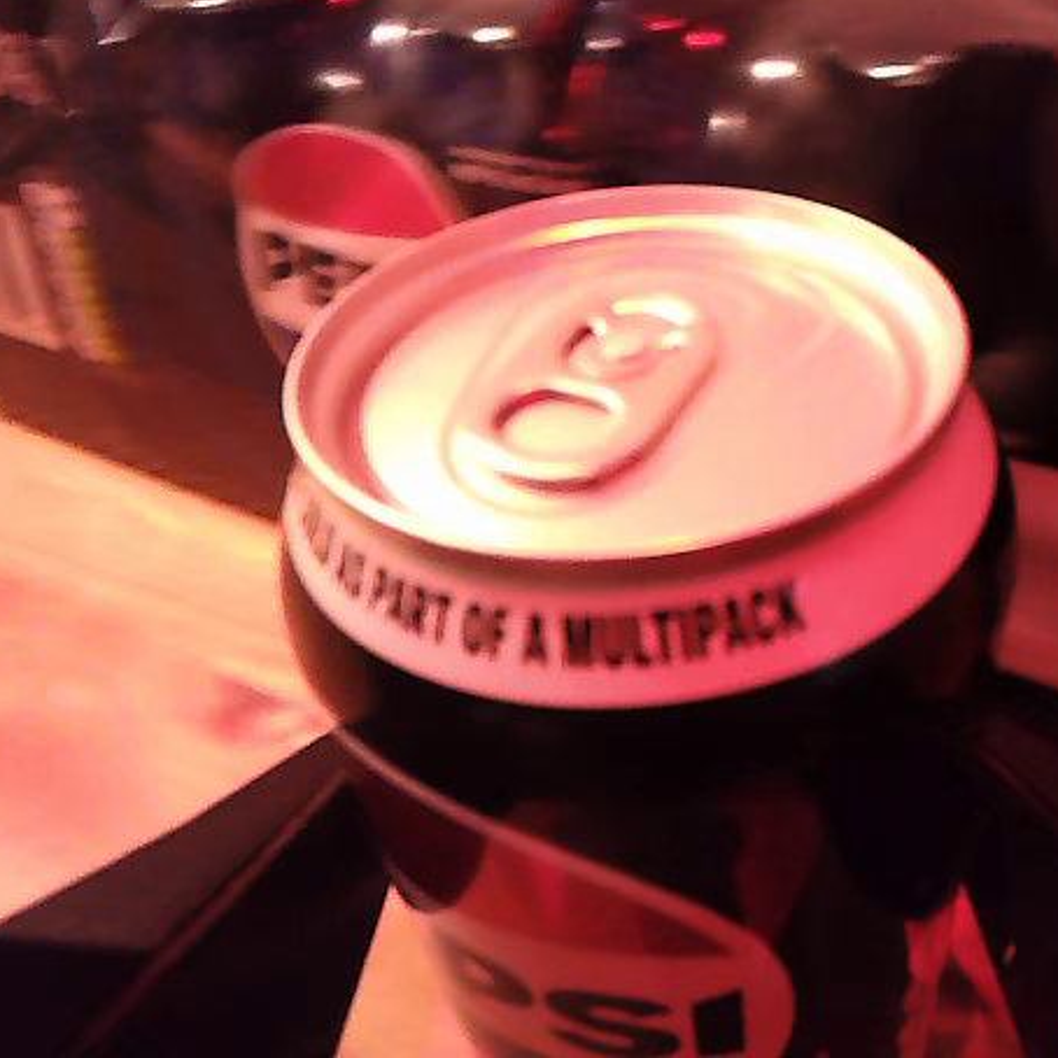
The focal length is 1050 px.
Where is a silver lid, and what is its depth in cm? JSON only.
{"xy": [621, 371], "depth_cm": 8.5}
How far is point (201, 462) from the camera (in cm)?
25.3
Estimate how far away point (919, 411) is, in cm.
7.8
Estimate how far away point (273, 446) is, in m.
0.230
